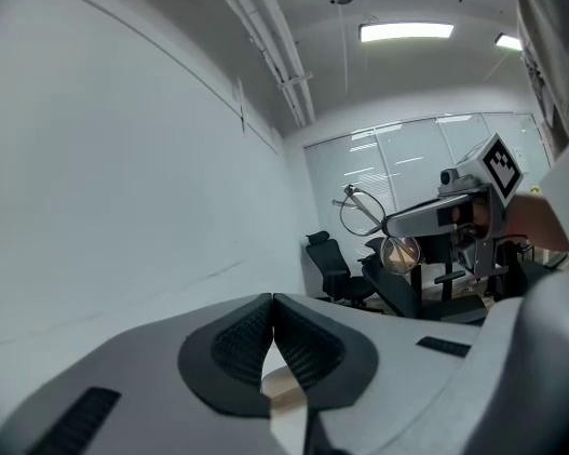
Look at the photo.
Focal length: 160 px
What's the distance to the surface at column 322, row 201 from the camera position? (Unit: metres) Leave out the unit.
2.26

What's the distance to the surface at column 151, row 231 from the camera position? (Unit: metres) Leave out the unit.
0.40

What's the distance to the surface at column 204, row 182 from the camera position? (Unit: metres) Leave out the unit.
0.65

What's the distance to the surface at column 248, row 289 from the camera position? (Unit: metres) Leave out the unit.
0.86

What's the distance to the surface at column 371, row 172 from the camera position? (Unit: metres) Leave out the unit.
2.04

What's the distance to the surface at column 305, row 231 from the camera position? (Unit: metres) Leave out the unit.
2.34

